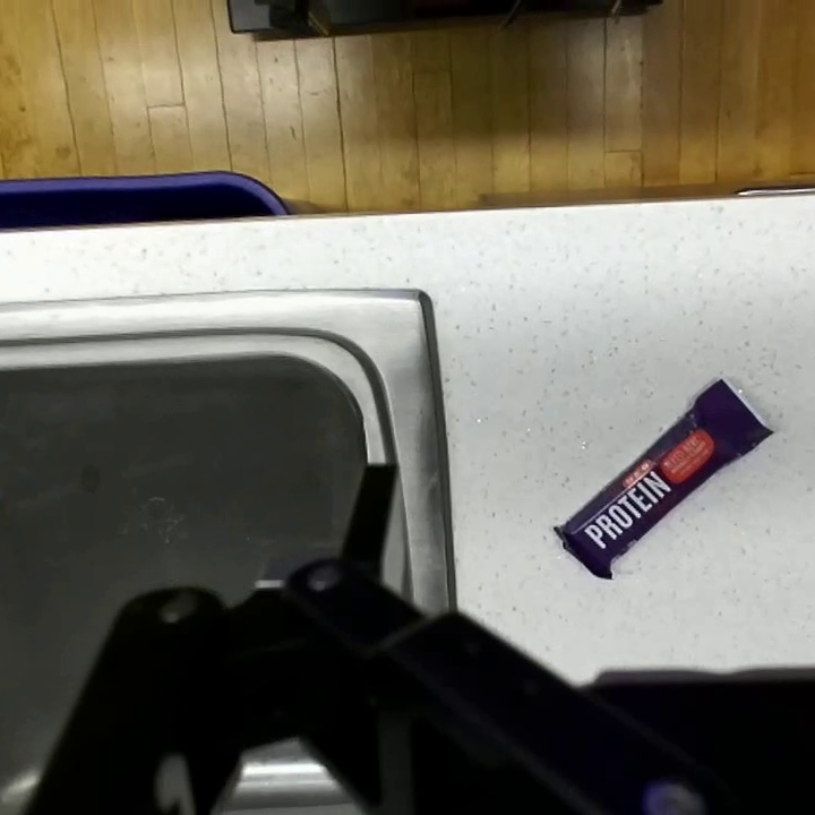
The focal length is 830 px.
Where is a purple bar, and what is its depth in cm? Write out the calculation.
Pixel: (719, 428)
Edge pixels: (576, 556), (746, 404)
Apparent size = √((746 - 576)² + (556 - 404)²) = 228 px
True size ≈ 13.9 cm
Distance from the camera = focal length · true size / apparent size = 830 · 13.9 / 228 = 50.6 cm
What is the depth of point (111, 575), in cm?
67.5
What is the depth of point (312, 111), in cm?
127.9
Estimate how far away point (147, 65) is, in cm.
125.9
